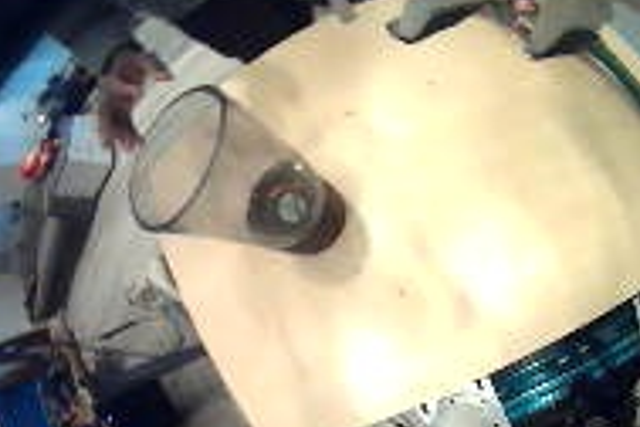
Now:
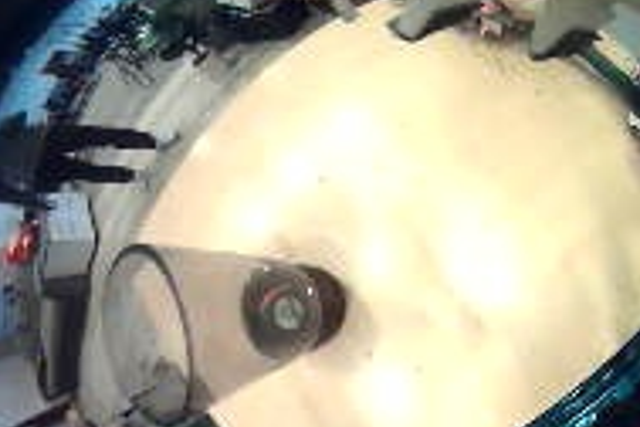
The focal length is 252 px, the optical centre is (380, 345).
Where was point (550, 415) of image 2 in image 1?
[520, 370]
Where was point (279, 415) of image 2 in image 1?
[259, 322]
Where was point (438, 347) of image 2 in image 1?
[423, 273]
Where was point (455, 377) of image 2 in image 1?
[434, 306]
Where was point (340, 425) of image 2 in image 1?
[316, 338]
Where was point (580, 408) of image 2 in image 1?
[552, 375]
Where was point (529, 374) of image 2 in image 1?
[506, 317]
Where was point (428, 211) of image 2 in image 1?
[436, 153]
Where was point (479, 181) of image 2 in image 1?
[486, 138]
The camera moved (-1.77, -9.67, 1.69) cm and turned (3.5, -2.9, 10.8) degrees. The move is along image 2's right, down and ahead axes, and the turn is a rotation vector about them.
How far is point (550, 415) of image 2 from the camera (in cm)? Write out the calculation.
Same point in image 1: (520, 370)
Lens distortion: too large to triangulate
Depth by eye ~ 38.2 cm
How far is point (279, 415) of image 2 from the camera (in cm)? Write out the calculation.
Same point in image 1: (259, 322)
Lens distortion: too large to triangulate
Depth by eye ~ 41.1 cm
